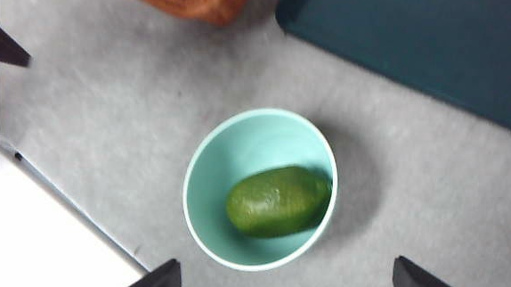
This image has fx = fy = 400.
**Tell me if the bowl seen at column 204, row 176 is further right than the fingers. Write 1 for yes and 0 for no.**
0

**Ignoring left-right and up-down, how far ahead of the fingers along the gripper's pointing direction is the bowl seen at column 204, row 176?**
about 195 millimeters

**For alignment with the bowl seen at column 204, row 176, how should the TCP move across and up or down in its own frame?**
left 67 millimeters, then down 46 millimeters

